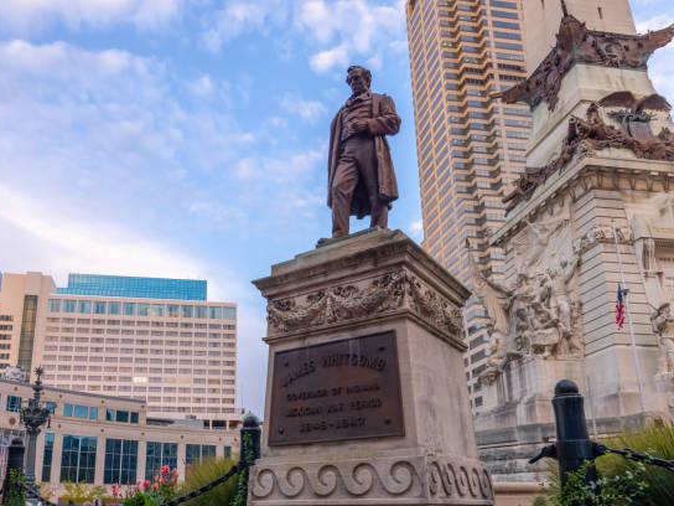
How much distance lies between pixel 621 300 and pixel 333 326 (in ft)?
57.3

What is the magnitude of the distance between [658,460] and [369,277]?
3.77m

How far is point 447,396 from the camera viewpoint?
7811mm

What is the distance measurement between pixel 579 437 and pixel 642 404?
17.6 metres

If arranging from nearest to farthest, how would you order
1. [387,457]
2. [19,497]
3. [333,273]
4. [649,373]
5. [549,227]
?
[387,457] < [333,273] < [19,497] < [649,373] < [549,227]

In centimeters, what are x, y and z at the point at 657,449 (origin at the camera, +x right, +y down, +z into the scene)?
(354, 217, 679)

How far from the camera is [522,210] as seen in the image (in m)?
30.0

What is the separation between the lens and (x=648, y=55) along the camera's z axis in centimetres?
3168

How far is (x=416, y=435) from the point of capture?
6.79m

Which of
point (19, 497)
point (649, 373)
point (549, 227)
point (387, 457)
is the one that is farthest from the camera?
point (549, 227)

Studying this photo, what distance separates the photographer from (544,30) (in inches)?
1432

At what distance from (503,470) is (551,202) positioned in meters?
13.0

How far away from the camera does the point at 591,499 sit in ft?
18.0

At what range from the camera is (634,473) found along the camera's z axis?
6301 mm

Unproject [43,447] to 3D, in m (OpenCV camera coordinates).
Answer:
(-36.90, 24.44, 79.08)

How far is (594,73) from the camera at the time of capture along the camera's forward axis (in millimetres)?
30353

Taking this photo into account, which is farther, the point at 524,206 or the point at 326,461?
the point at 524,206

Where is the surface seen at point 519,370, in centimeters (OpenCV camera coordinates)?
(741, 475, 2501)

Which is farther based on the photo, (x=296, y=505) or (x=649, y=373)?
(x=649, y=373)

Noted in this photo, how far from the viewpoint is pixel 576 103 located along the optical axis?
29473 millimetres

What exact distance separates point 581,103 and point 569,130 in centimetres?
262

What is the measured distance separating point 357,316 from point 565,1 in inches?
1262

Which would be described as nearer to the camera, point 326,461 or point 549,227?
point 326,461
